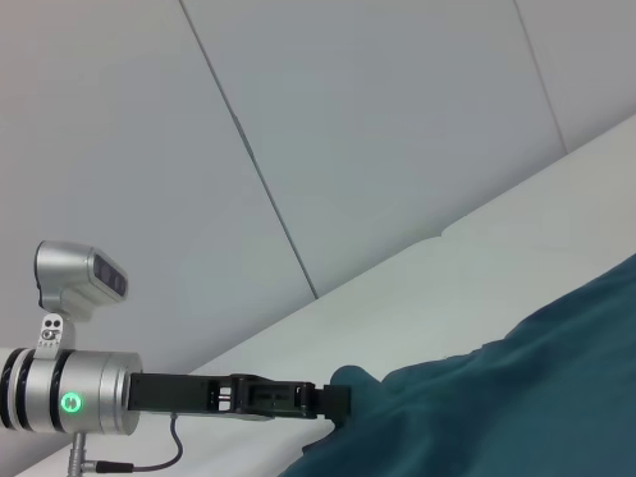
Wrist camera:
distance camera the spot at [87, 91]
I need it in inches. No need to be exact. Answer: 31 in or so.
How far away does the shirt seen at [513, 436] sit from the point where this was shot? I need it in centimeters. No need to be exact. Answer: I'd estimate 46 cm.
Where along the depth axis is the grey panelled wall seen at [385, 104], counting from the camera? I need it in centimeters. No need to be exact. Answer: About 92 cm.
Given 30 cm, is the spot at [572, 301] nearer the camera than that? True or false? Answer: false
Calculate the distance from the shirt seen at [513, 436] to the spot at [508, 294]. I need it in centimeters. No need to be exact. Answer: 24 cm or so.
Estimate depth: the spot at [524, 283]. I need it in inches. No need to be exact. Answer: 27 in from the camera.
